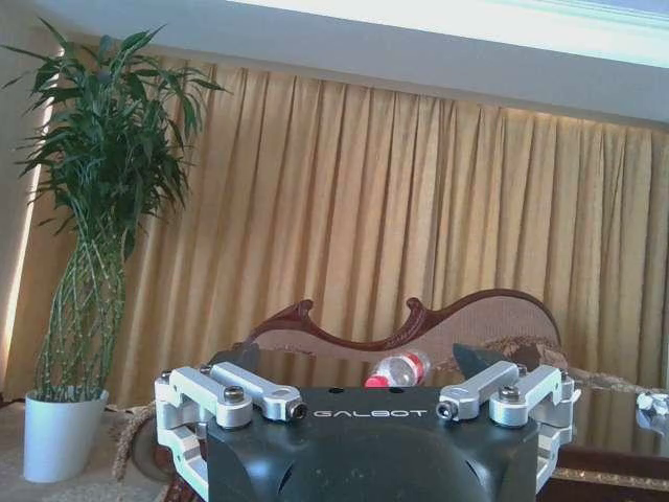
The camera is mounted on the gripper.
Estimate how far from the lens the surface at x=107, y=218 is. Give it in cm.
192.6 centimeters
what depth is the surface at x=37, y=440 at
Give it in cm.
173.8 centimeters
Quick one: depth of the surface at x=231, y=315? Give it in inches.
104.0 inches
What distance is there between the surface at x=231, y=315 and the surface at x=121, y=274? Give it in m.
0.804 meters
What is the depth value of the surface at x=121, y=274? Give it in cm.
198.8 centimeters
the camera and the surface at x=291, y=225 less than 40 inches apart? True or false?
false
